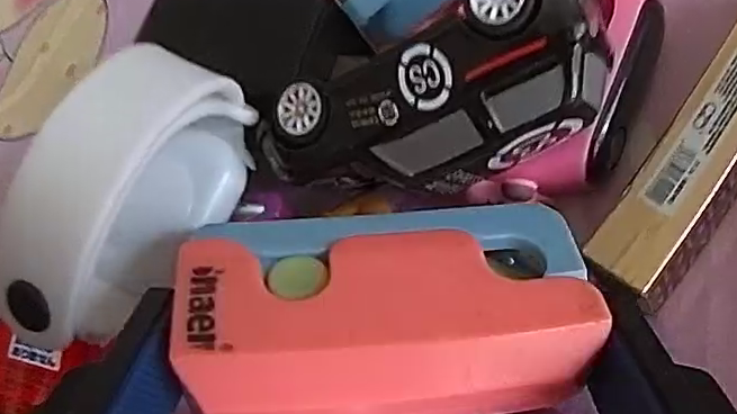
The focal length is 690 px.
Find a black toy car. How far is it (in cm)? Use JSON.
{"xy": [433, 88], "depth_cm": 11.8}
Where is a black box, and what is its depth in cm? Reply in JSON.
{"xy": [232, 42], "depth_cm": 15.2}
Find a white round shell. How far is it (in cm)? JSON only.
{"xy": [132, 176], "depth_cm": 10.2}
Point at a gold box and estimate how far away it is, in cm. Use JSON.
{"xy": [726, 133], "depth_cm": 11.6}
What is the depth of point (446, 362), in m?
0.099
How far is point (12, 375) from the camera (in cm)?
14.8
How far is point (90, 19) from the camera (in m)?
0.238
